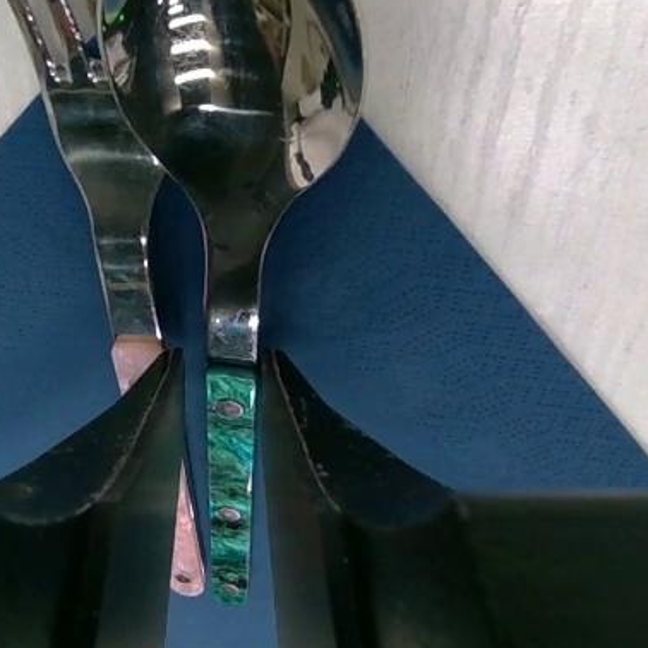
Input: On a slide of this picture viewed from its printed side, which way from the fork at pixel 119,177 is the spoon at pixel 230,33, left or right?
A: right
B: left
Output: A
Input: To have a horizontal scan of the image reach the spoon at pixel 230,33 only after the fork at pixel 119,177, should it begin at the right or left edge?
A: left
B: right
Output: A
